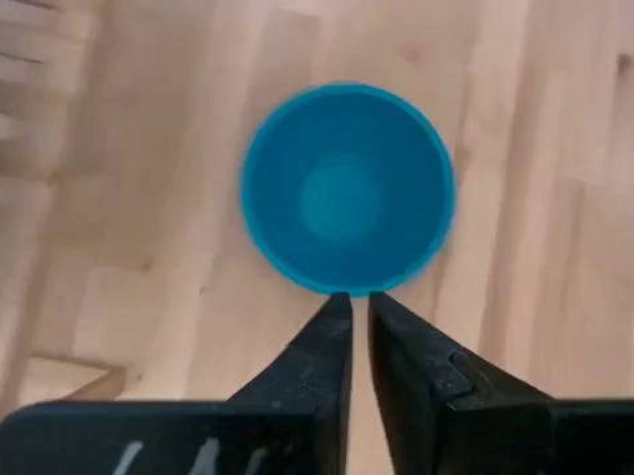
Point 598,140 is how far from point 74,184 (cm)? about 46 cm
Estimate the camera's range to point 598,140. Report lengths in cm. about 39 cm
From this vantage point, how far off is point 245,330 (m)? about 0.35 m
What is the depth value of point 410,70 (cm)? about 39 cm
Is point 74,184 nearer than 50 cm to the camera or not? yes
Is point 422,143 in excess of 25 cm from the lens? yes
